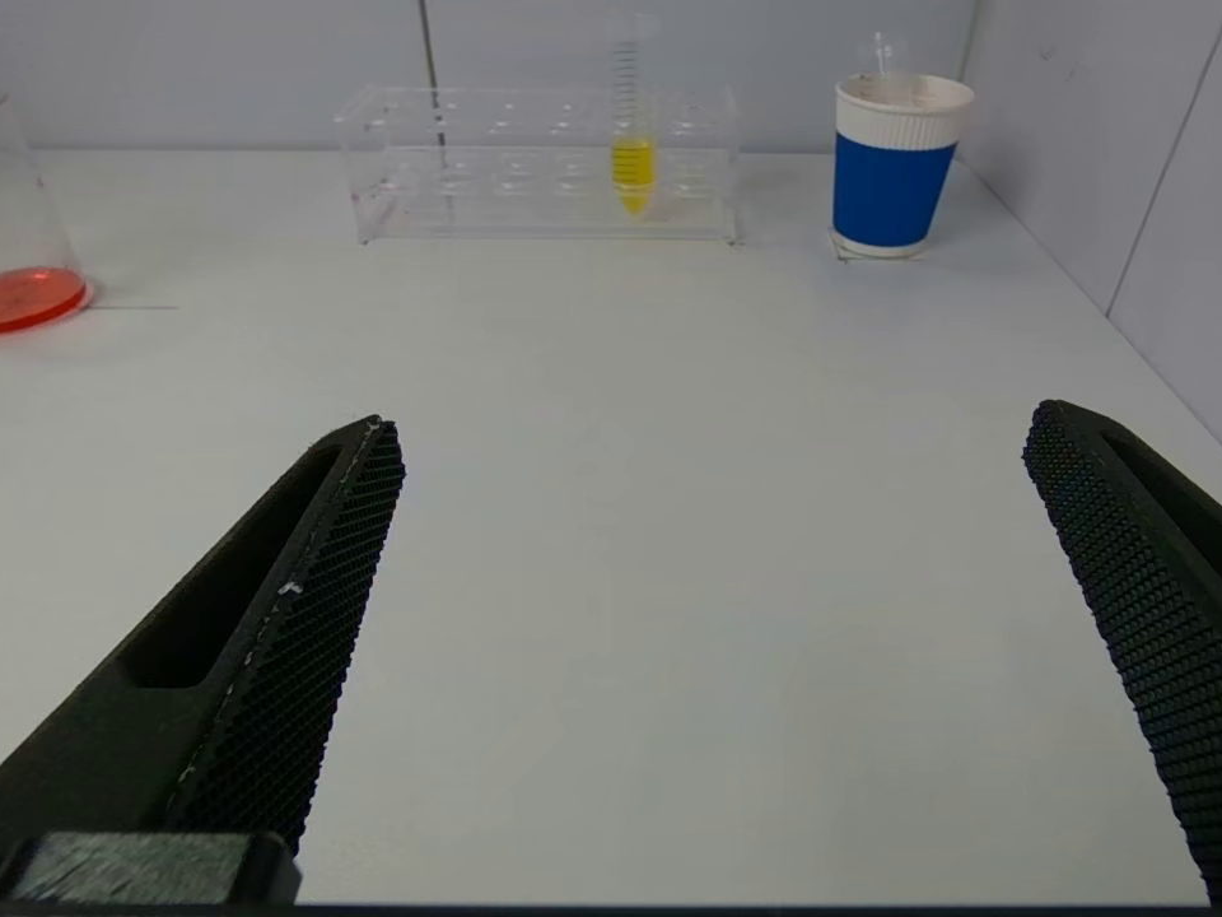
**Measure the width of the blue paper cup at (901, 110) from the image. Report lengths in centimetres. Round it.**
6 centimetres

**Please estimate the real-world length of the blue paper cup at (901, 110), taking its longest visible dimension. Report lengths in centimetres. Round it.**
11 centimetres

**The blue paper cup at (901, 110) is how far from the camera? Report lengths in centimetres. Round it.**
44 centimetres

